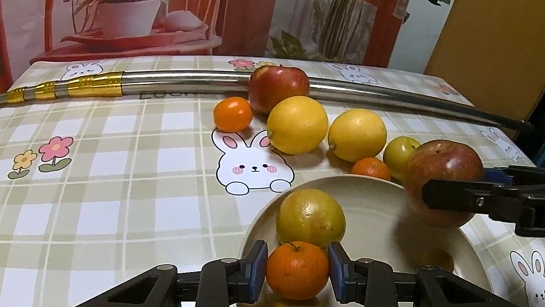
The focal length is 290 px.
the plate located at <383, 229> observed depth (inches): 9.2
the tangerine located at <233, 115> width, estimated (inches): 1.5
the red apple located at <437, 159> vs the tangerine located at <233, 115> closest: red apple
